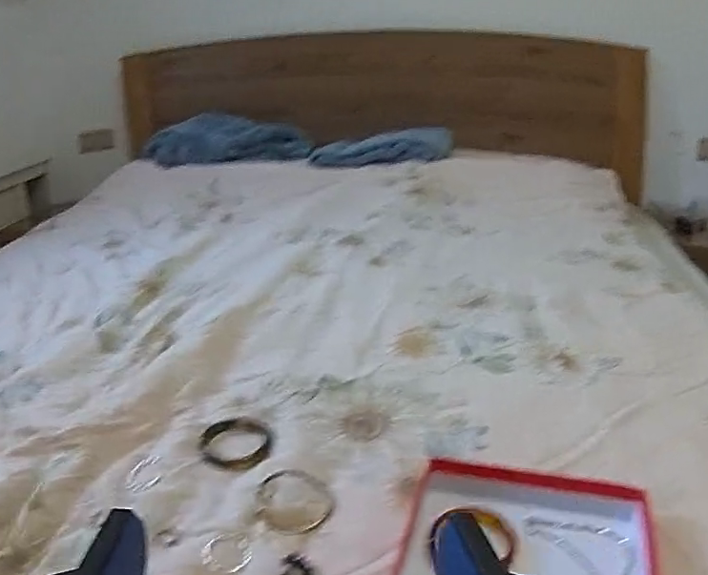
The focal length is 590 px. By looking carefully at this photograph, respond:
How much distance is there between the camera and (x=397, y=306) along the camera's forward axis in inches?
35.43

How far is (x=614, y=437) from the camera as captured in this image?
1.859 feet

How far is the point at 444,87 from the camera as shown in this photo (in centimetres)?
188.3

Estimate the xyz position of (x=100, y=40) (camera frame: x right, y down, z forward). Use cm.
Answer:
(-95.7, -100.9, 202.5)

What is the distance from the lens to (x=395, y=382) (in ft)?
2.260

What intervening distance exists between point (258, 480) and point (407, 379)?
0.769 ft

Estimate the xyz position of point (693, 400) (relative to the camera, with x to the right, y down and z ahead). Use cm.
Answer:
(41.7, 12.2, 62.3)

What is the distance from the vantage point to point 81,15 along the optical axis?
78.36 inches

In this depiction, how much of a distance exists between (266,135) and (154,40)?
0.713 m

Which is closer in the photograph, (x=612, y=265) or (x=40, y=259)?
(x=612, y=265)

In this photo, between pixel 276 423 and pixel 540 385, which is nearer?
pixel 276 423

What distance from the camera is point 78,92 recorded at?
212.1cm

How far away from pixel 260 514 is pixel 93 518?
0.528 feet

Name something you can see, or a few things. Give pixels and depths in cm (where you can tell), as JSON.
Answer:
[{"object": "pale gold bangle", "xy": [298, 502]}, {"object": "silver chain", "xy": [593, 559]}, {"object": "red tray", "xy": [527, 482], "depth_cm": 48.5}, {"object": "dark bangle", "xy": [238, 442]}]

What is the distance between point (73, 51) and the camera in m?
2.049

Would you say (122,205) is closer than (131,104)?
Yes

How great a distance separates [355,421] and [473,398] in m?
0.142

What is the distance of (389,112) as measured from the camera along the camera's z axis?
193.9 centimetres
